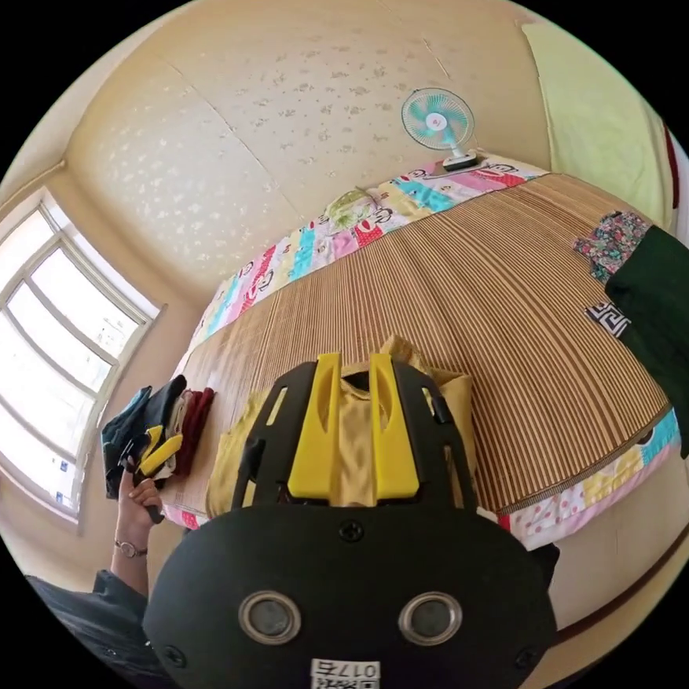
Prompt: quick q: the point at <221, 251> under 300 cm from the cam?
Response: Yes

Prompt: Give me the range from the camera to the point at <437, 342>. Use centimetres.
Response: That's 42.9 cm.

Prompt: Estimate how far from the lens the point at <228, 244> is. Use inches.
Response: It's 63.4 in away.

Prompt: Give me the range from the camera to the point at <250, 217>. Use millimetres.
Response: The depth is 1468 mm.

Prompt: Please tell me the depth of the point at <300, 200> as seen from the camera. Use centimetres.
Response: Estimated at 141.8 cm.

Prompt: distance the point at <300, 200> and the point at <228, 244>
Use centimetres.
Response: About 70.4 cm, straight-line.

